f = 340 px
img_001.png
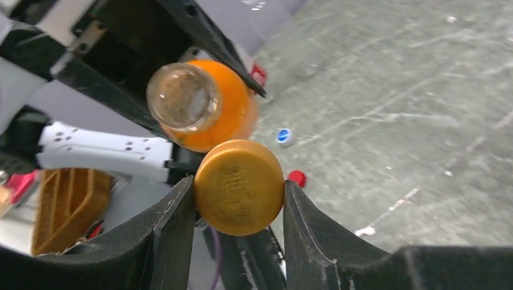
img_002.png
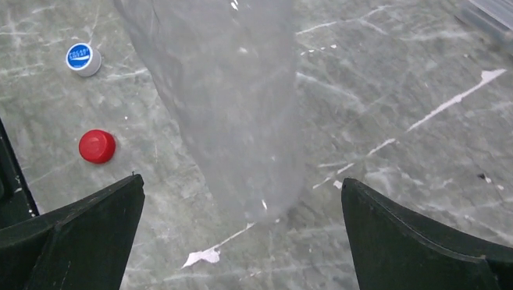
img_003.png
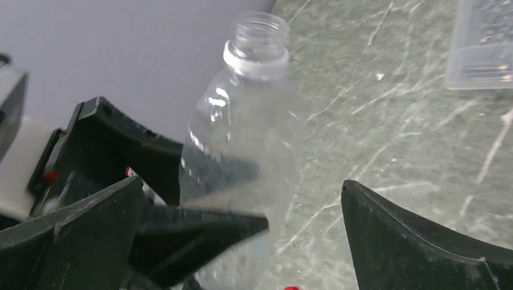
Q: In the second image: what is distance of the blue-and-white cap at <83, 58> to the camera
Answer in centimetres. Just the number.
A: 32.9
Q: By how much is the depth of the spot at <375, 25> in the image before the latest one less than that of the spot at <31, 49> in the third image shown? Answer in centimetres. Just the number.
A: 21.0
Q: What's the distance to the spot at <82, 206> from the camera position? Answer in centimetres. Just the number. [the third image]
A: 10.5
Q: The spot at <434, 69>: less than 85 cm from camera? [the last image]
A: Yes
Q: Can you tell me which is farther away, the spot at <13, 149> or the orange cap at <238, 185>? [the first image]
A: spot at <13, 149>
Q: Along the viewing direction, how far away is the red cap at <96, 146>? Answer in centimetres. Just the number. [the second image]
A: 31.4
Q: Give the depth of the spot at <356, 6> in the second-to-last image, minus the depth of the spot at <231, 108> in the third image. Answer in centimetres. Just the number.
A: 14.3
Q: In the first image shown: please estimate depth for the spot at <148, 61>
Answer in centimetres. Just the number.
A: 27.6
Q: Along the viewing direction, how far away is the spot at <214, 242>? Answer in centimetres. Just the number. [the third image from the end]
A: 62.3
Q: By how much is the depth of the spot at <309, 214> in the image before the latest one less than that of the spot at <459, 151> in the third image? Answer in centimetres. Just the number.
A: 11.8
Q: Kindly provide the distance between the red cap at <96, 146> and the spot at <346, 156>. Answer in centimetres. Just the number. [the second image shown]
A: 22.8
